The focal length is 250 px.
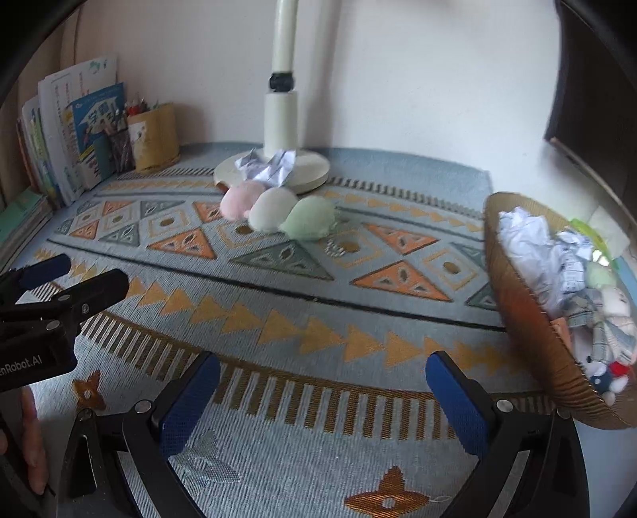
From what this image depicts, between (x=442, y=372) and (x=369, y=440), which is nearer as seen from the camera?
(x=442, y=372)

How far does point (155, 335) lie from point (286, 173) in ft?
0.640

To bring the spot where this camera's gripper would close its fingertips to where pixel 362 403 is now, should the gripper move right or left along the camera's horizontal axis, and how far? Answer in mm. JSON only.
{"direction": "right", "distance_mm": 22}

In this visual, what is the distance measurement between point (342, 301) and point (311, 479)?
0.119 m

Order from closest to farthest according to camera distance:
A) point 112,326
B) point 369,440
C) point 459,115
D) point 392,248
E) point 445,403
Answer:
1. point 445,403
2. point 369,440
3. point 112,326
4. point 392,248
5. point 459,115

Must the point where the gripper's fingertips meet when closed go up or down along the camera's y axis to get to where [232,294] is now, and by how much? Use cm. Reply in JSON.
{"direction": "up", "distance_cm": 2.7}

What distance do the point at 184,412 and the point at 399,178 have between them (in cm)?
37.6

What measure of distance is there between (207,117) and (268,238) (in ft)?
1.096

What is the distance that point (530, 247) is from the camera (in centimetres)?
14.1

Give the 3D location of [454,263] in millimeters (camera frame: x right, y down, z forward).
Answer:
(130, -17, 214)

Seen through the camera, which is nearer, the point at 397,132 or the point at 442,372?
the point at 442,372

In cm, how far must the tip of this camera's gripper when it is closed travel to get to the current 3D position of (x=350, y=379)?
2.7

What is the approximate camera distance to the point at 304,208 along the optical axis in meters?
0.203

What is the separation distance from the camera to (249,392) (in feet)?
0.406

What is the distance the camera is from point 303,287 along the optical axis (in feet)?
0.590

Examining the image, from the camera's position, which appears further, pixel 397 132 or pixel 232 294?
pixel 397 132

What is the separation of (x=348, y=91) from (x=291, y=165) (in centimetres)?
18.0

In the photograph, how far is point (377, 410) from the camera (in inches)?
4.78

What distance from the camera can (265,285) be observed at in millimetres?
178

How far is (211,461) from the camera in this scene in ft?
0.304

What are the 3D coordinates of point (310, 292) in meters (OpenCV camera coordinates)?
(-0.008, 0.008, 0.178)

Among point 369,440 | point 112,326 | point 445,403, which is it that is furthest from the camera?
point 112,326

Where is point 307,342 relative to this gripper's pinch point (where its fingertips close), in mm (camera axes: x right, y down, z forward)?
(-9, 1, 20)

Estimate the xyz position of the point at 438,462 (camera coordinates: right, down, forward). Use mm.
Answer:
(66, 101, 98)

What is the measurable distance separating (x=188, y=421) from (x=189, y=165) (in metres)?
0.412

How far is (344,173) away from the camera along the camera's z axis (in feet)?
1.078

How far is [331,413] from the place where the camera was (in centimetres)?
11.9
